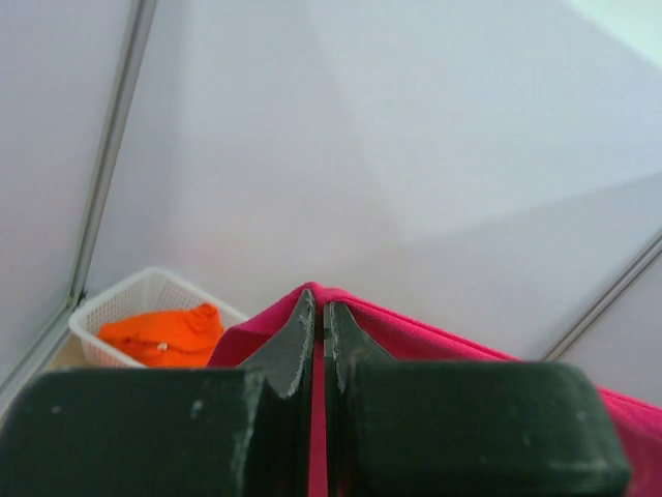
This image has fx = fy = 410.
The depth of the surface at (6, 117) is 45.0cm.
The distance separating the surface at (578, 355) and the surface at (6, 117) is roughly 127.1cm.
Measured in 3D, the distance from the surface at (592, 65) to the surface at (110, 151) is 93.1cm.
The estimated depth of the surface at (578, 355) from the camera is 107.3cm.
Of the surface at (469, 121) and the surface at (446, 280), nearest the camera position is the surface at (469, 121).
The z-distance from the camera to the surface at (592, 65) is 76.8cm.
